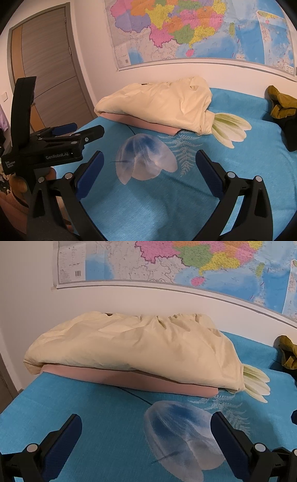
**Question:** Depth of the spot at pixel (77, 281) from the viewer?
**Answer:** 450 millimeters.

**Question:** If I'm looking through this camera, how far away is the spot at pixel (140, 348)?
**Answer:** 250 millimeters.

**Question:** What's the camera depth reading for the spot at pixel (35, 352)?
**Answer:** 299 millimeters.

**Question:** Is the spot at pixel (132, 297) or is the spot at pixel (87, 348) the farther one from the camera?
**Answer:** The spot at pixel (132, 297).

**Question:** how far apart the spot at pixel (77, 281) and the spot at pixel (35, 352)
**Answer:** 295 millimeters.

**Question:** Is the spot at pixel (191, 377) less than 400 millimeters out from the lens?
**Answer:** Yep.

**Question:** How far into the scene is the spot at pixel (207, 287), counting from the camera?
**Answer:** 367 millimeters.

